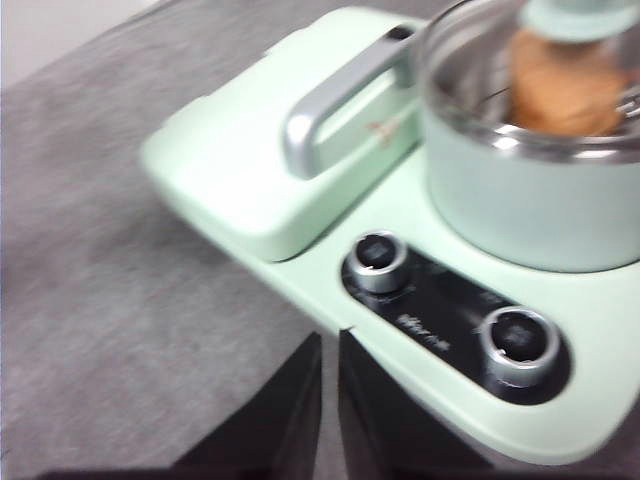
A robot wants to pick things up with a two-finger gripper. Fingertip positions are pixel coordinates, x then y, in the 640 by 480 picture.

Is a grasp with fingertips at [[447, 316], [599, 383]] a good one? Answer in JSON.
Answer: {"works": true}

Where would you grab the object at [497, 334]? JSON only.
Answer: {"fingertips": [[458, 331], [579, 371]]}

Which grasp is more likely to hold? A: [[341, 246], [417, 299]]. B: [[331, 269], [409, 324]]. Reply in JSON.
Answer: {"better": "A", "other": "slips"}

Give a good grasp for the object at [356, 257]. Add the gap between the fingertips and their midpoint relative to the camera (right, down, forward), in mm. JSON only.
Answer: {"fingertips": [[335, 235], [431, 308]], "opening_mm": 79, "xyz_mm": [30, 18, 267]}

